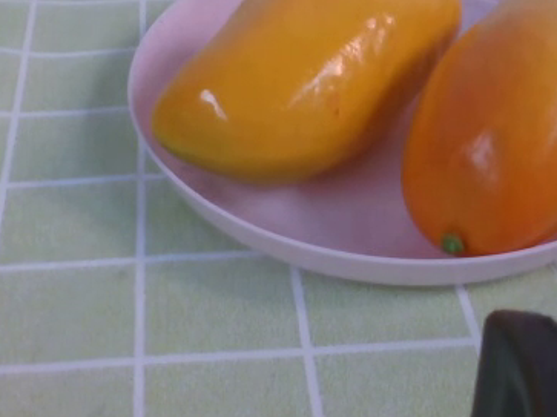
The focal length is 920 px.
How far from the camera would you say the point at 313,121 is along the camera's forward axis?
274mm

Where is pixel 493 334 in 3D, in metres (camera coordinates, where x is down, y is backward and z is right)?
(0.015, -0.113, 0.025)

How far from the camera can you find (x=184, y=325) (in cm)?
26.5

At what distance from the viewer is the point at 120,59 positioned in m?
0.36

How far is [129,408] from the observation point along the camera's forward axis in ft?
0.80

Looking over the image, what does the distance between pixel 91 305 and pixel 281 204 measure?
0.227 feet

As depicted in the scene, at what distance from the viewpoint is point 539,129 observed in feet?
0.82

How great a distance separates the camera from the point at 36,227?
0.962 feet

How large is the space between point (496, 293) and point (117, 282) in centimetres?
11.1

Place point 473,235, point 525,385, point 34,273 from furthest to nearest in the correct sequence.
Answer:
point 34,273, point 473,235, point 525,385

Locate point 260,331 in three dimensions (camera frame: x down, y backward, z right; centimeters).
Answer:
(3.5, -26.4, -0.5)

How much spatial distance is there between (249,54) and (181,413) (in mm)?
107

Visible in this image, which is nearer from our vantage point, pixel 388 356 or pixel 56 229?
pixel 388 356

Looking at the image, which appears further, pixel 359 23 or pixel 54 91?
pixel 54 91

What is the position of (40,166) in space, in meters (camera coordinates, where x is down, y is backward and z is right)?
(-0.015, -0.315, -0.082)

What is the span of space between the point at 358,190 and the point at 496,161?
61 mm

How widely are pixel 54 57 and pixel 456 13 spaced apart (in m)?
0.15

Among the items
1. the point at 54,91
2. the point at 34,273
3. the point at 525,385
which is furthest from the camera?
the point at 54,91

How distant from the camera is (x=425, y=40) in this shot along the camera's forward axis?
300mm

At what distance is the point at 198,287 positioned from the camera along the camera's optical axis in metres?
0.28

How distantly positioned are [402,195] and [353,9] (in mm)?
60

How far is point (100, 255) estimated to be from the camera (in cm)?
28.5

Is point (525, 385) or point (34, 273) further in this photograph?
point (34, 273)
